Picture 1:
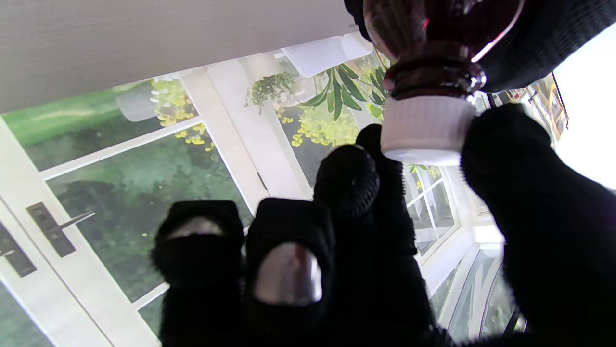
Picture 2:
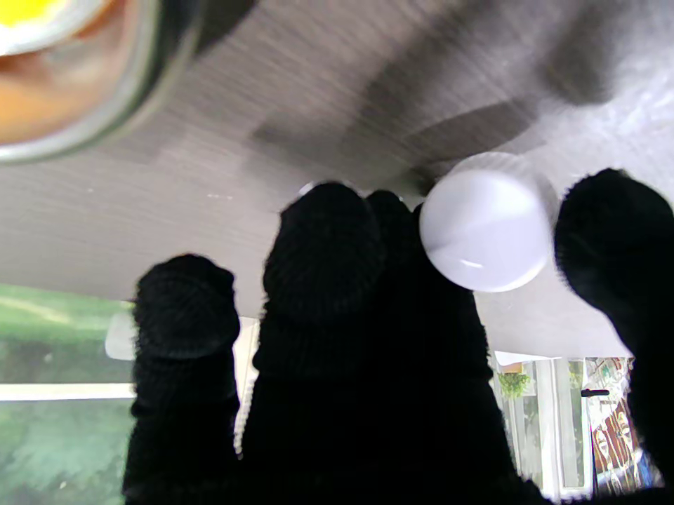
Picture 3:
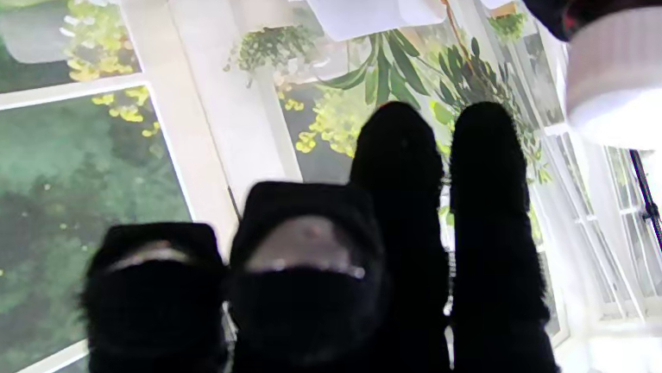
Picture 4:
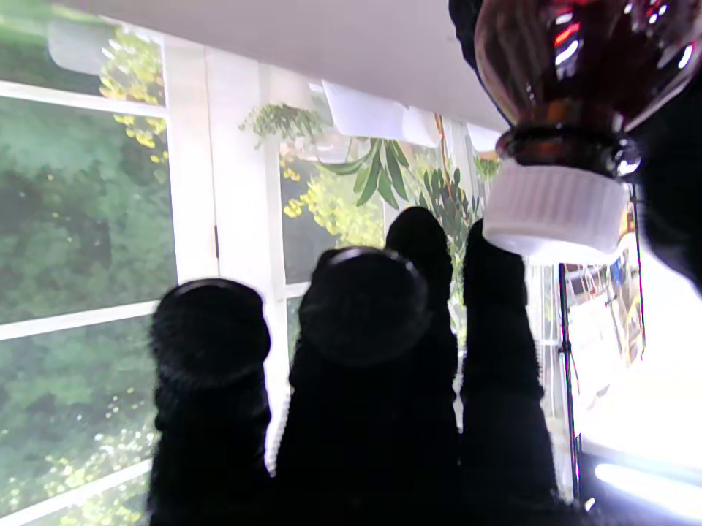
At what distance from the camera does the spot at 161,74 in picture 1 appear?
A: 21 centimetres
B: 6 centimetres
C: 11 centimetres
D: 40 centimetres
D
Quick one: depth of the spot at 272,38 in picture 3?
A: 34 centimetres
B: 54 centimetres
B
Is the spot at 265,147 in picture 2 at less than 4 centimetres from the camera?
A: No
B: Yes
A
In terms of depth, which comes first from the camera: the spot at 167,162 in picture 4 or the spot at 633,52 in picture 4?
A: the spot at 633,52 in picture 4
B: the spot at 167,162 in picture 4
A
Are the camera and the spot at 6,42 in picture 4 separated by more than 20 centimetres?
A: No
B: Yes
B
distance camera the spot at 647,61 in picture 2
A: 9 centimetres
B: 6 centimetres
B
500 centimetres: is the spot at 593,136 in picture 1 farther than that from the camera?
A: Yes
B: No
B
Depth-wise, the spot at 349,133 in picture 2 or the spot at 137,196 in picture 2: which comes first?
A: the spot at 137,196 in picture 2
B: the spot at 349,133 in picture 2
B
